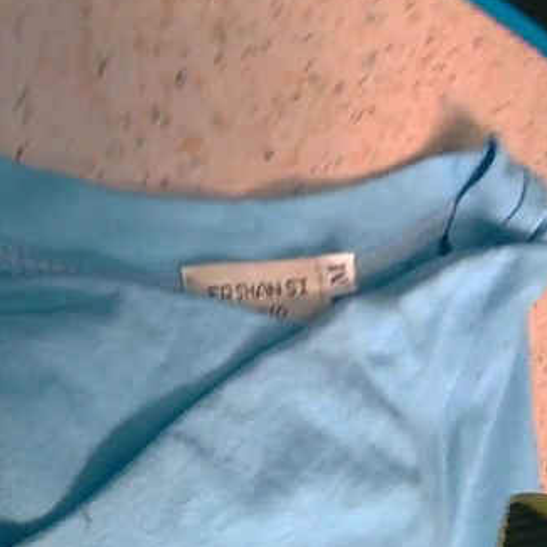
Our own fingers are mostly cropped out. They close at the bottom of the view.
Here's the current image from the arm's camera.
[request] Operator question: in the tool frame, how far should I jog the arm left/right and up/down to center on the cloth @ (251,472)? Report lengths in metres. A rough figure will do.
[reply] 0.01 meters to the right / 0.03 meters down
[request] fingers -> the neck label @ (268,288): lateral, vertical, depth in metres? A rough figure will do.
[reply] 0.01 meters to the right / 0.00 meters up / 0.07 meters forward
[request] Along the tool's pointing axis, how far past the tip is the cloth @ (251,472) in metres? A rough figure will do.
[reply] roughly 0.05 meters
